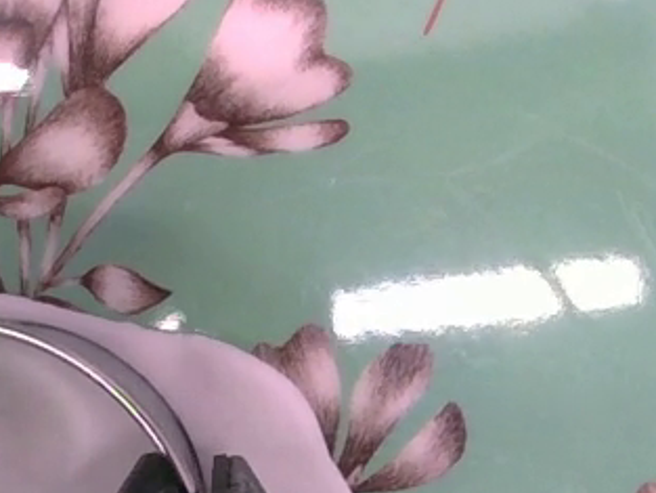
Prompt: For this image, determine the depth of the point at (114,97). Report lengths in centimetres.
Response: 16 centimetres

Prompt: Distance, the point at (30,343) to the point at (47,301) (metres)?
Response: 0.01 metres

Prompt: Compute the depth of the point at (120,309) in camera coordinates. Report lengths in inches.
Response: 6 inches

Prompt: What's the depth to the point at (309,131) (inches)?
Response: 6 inches

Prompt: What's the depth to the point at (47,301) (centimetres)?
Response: 16 centimetres

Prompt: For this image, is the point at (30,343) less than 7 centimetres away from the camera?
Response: no

